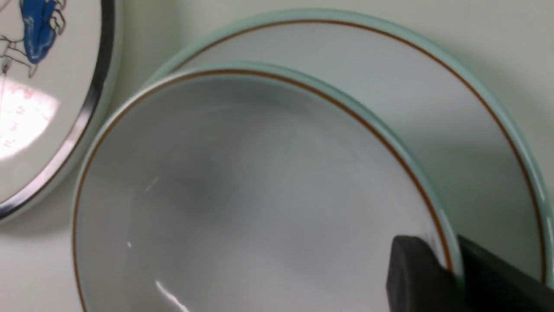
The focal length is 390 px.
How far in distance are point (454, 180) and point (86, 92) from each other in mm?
161

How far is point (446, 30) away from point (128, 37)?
0.153m

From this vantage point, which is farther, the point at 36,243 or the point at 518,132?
the point at 36,243

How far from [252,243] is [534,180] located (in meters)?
0.113

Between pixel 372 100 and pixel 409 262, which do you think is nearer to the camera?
pixel 409 262

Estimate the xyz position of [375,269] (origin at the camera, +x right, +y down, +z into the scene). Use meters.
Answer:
(0.035, 0.041, 0.153)

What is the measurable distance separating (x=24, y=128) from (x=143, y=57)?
0.238 ft

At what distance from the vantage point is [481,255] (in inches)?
3.80

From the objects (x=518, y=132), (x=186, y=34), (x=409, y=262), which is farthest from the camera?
(x=186, y=34)

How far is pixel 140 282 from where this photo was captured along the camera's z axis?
6.47 inches

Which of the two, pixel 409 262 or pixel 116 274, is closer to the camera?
pixel 409 262

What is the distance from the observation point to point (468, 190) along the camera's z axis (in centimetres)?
14.5

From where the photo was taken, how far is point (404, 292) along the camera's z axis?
86mm

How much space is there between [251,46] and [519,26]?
0.360 ft

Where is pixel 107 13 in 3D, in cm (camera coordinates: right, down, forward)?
(-8.0, -6.8, 17.9)

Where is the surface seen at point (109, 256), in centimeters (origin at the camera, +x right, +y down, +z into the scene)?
(-7.0, 3.7, 15.9)

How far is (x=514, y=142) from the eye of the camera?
14.6cm

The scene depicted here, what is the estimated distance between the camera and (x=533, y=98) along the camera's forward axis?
0.504ft

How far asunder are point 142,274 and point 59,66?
0.117 meters

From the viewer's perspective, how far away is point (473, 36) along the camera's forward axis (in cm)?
16.1

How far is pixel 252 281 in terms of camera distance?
0.170 m

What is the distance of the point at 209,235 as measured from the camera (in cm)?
17.0

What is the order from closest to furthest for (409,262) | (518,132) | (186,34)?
(409,262)
(518,132)
(186,34)
